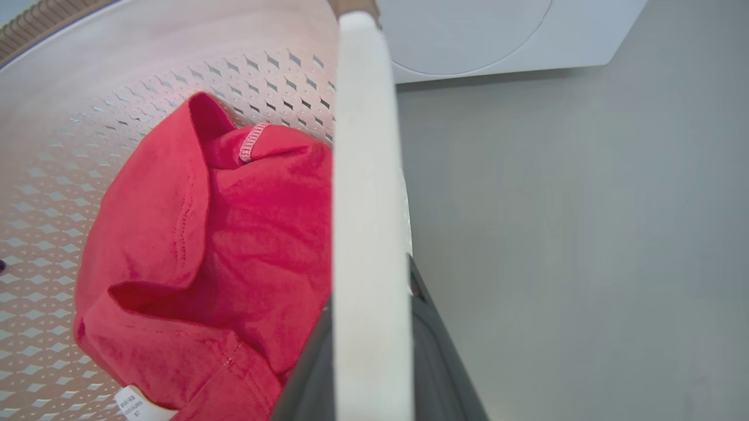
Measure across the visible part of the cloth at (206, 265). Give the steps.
Actual size ≈ 15.8 cm
Edges: (144, 393), (275, 125)
Size in the image = √((275 − 144)² + (393 − 125)²) = 298 px
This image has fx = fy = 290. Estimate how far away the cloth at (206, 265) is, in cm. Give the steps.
Depth = focal length × actual size ÷ size in the image = 290 × 15.8 ÷ 298 = 15.4 cm
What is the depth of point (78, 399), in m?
0.180
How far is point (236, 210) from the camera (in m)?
0.156
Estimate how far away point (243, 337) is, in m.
0.152
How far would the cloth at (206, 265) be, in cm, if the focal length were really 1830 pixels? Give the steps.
Depth = focal length × actual size ÷ size in the image = 1830 × 15.8 ÷ 298 = 97.0 cm
